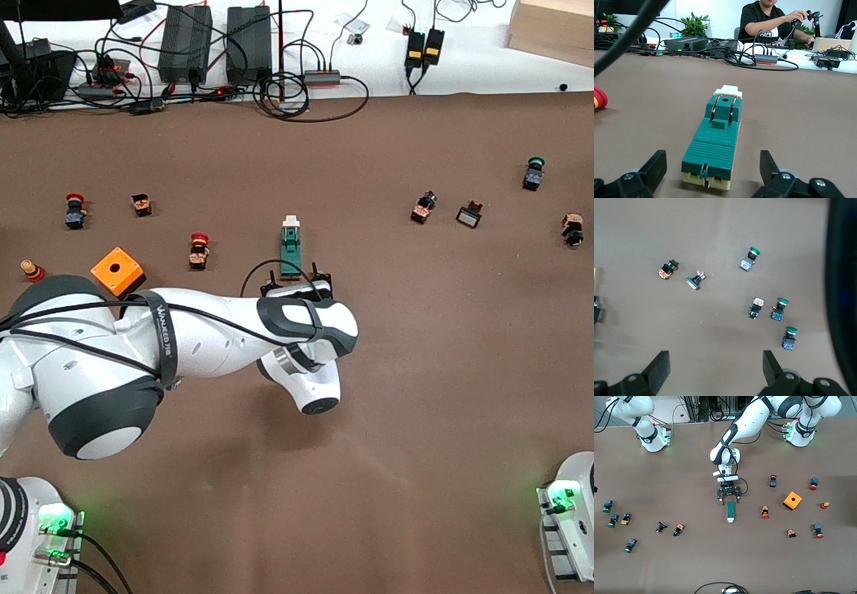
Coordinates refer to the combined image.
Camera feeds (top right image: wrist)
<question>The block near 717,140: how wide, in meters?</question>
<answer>approximately 0.044 m</answer>
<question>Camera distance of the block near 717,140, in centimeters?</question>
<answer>approximately 15.9 cm</answer>
